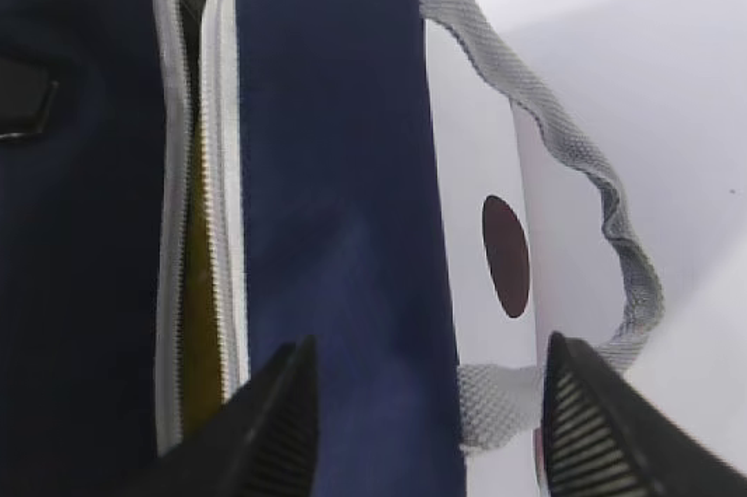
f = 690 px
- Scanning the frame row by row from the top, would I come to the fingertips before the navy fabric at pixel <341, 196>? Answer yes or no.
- No.
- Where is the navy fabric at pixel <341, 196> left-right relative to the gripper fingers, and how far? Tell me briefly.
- 1.8cm left or so.
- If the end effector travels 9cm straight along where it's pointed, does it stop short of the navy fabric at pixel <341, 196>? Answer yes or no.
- no
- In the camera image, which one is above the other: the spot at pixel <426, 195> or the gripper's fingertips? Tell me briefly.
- In the camera image, the spot at pixel <426, 195> is above the gripper's fingertips.
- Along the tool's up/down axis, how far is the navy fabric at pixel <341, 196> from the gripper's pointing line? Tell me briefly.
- Should be 2.0cm up.
